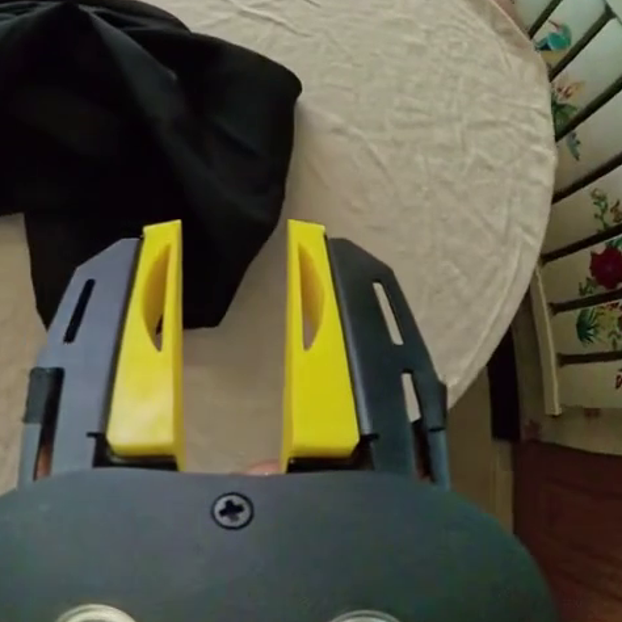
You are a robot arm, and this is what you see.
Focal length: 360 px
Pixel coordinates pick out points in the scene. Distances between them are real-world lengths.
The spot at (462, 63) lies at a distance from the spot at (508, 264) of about 23.1 centimetres.
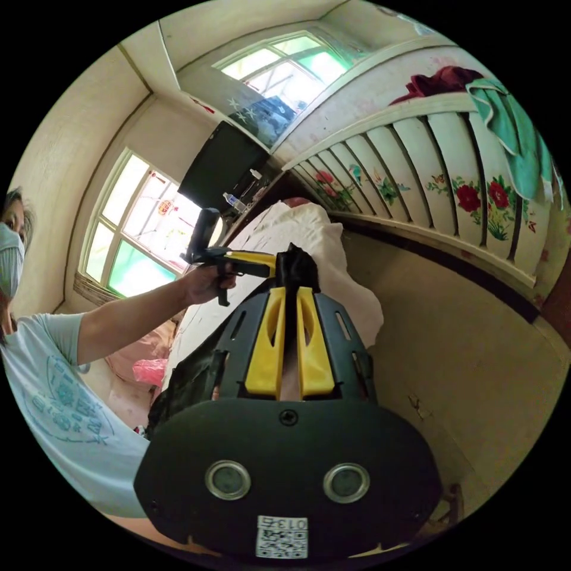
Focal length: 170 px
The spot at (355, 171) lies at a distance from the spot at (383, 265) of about 71.6 centimetres.
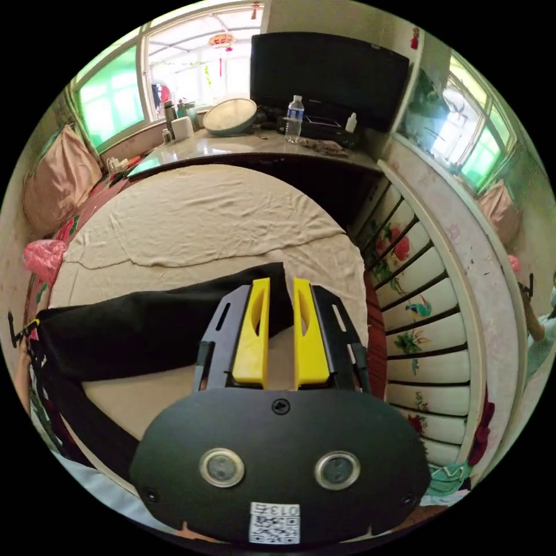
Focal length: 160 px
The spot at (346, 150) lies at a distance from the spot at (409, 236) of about 57.3 centimetres.
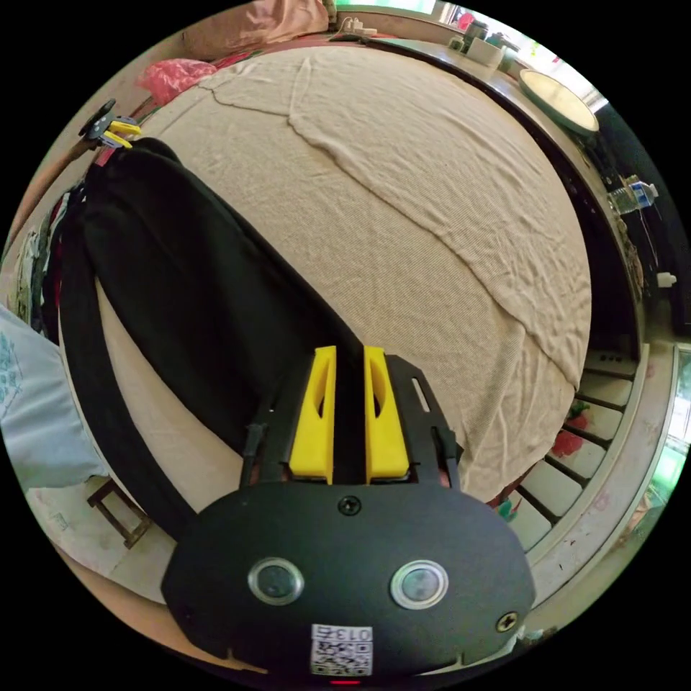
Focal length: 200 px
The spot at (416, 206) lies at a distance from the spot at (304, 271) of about 13.5 centimetres.
